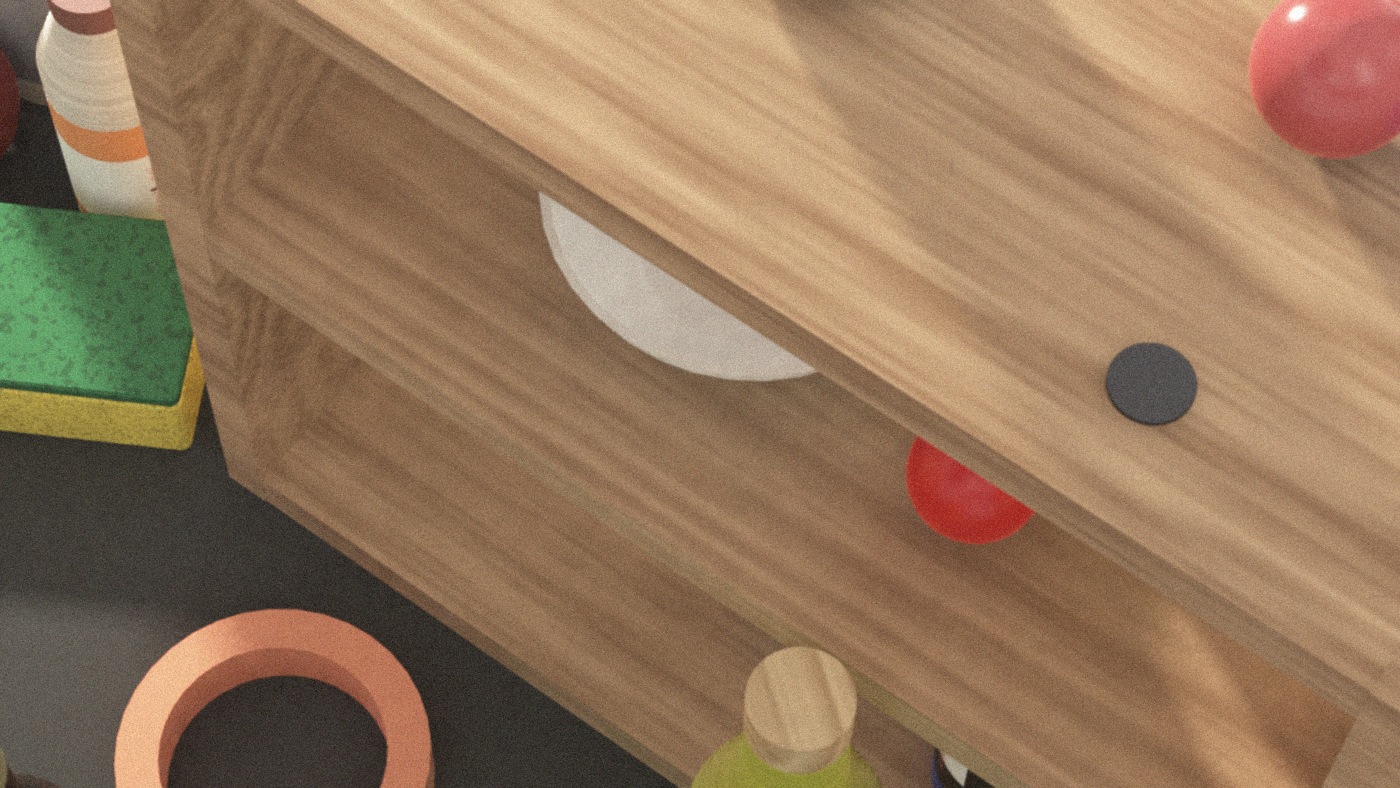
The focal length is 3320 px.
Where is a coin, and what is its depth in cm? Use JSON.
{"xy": [1151, 384], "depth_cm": 78.6}
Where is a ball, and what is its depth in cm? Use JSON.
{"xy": [1329, 75], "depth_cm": 78.4}
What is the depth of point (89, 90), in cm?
112.0
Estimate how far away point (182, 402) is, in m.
1.152
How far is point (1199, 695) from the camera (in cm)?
93.7
